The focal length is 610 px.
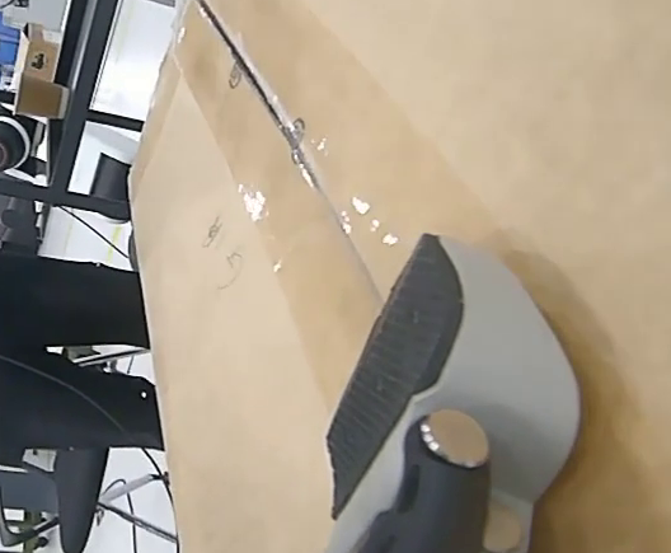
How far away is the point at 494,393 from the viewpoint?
85 mm

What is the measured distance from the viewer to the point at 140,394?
99.6cm

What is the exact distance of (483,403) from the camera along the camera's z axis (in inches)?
3.32

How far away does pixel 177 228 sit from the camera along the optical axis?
0.876 ft

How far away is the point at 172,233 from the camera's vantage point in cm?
27.1

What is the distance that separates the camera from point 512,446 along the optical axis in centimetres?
8.6

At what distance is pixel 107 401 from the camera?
94.6 cm

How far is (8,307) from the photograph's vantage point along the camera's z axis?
0.90 meters

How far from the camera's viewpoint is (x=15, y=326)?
908 millimetres
